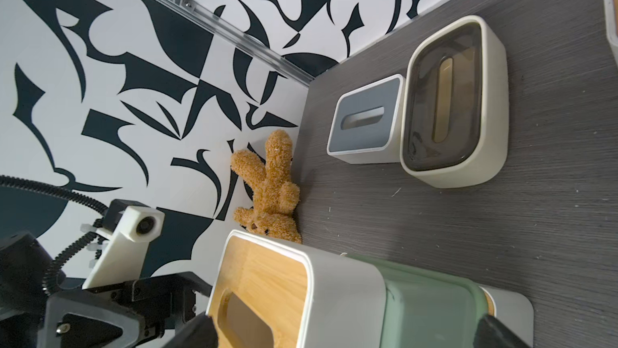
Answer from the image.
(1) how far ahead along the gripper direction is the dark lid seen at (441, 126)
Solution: 265 millimetres
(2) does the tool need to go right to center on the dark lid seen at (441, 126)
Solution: yes
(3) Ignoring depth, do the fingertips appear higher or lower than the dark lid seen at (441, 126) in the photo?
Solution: lower
